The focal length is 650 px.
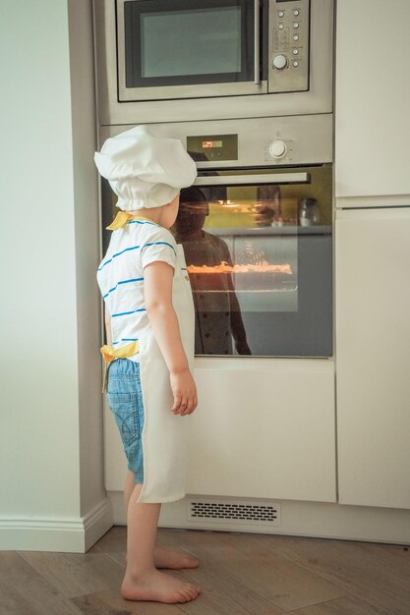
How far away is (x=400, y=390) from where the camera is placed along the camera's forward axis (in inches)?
73.7

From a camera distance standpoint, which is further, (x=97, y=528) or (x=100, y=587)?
(x=97, y=528)

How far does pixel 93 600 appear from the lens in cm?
162

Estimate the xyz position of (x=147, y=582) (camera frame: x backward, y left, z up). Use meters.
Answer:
(-1.62, 0.14, -0.69)

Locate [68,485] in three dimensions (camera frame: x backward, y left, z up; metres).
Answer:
(-1.93, 0.41, -0.53)

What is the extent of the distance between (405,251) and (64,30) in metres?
1.16

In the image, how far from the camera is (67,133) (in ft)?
6.16

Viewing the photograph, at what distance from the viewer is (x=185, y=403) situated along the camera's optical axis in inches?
61.2

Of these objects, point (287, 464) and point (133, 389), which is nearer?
point (133, 389)

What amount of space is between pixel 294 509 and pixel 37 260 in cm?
109

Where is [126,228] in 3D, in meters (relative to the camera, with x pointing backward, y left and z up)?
(-1.65, 0.20, 0.20)

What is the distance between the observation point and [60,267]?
6.26ft

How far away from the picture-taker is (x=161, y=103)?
1992 millimetres

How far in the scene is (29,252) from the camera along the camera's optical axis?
1923 mm

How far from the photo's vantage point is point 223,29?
1.94 m

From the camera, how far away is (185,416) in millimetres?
1645

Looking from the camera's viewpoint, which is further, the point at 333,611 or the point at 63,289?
the point at 63,289

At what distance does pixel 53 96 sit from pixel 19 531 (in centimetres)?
129

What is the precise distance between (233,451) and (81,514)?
491 mm

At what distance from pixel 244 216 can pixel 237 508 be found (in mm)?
912

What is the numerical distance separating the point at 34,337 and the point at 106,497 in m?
0.60
